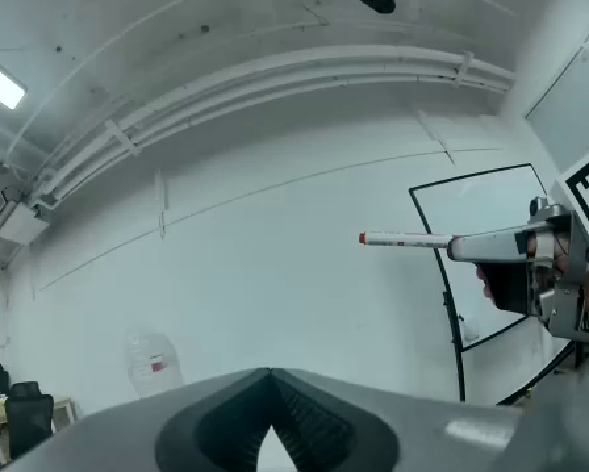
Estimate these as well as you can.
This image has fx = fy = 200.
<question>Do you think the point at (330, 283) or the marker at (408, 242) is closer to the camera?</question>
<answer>The marker at (408, 242).</answer>
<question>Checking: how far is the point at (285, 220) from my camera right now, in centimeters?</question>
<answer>Approximately 133.1 centimeters.</answer>
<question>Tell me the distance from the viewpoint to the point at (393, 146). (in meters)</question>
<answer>Approximately 1.504 meters.</answer>
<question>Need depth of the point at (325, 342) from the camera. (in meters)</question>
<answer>Approximately 1.054 meters.</answer>
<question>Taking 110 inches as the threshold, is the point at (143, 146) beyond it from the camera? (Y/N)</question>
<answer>N.</answer>
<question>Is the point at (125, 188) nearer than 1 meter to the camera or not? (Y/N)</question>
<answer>N.</answer>
